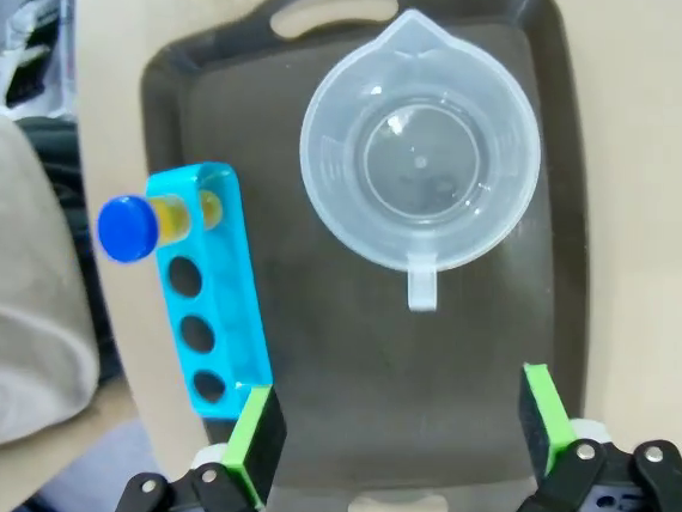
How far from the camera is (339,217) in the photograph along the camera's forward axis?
0.583ft

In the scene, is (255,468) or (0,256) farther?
(0,256)

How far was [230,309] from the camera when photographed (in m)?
0.27

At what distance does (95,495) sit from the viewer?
173.4 cm

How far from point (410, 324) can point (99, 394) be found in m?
0.41

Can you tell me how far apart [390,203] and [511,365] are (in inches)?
5.62

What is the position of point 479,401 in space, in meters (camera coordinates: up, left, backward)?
(-0.107, -0.101, -0.296)

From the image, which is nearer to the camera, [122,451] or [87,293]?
[87,293]

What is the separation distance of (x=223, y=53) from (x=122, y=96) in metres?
0.10

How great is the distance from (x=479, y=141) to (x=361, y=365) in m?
0.17

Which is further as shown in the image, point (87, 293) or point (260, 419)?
point (87, 293)

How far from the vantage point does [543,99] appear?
24.4cm

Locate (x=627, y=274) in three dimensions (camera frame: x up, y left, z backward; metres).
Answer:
(-0.012, -0.203, -0.262)

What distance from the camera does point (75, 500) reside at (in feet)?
5.89

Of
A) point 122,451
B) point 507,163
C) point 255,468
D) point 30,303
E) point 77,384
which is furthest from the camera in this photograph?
point 122,451

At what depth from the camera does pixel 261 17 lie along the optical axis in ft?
0.82

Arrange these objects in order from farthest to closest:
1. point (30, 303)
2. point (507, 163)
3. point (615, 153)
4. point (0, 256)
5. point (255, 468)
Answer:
point (30, 303), point (0, 256), point (615, 153), point (507, 163), point (255, 468)

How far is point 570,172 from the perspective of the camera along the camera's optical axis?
9.31 inches

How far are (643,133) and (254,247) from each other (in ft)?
0.94

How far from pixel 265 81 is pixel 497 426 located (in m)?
0.30

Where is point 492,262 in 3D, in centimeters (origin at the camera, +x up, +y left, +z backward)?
(-0.4, -10.0, -27.5)

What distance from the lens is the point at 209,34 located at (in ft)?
0.85

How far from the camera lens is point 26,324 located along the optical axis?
12.49 inches
